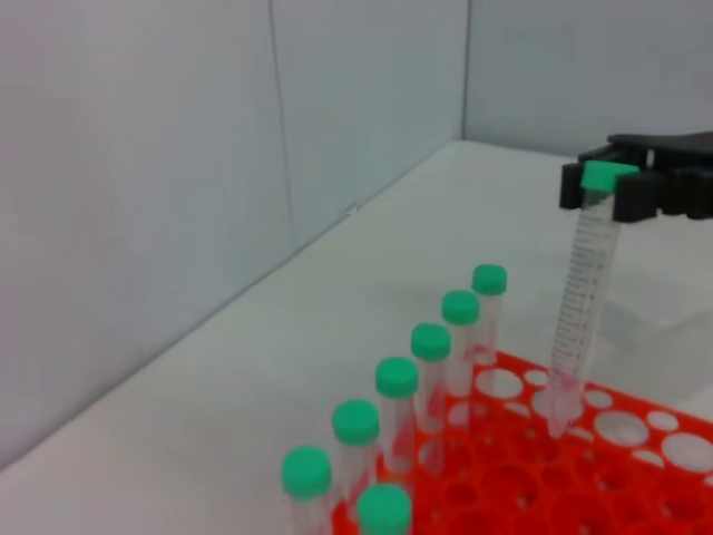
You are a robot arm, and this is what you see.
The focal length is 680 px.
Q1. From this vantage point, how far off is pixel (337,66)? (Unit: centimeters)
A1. 64.1 cm

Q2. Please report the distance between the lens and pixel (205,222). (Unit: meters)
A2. 0.547 m

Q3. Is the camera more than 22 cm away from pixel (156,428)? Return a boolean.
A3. true

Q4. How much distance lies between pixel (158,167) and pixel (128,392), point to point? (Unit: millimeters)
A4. 166 mm

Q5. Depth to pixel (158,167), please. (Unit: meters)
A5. 0.489 m

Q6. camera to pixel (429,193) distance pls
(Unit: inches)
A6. 30.8 in

